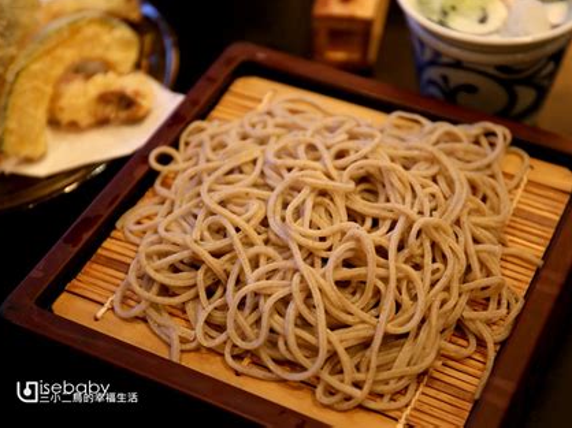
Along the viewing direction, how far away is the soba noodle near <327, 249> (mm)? Around 497 mm.
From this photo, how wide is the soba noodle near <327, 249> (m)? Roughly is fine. 0.16 m
